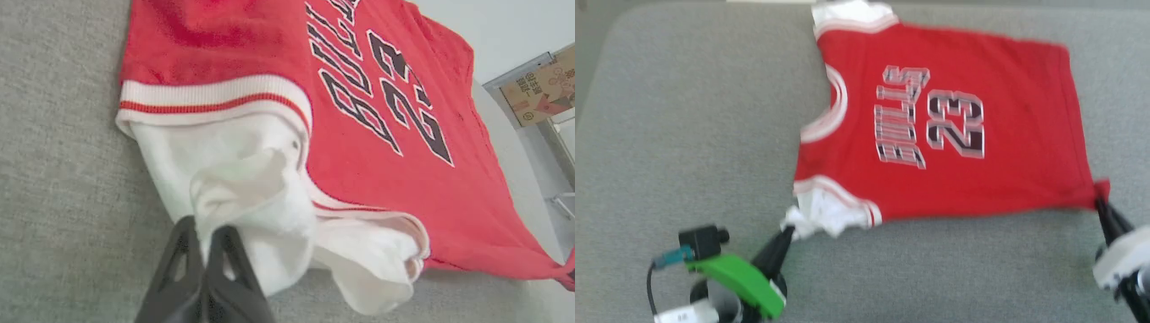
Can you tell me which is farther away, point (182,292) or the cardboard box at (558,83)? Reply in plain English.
I think the cardboard box at (558,83).
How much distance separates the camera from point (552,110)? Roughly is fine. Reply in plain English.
Roughly 2792 mm from the viewpoint.
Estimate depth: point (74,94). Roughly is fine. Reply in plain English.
The depth is 127 mm.
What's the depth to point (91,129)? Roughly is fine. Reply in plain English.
Roughly 128 mm from the viewpoint.
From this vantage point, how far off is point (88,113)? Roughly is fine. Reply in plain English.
It's roughly 129 mm from the lens.
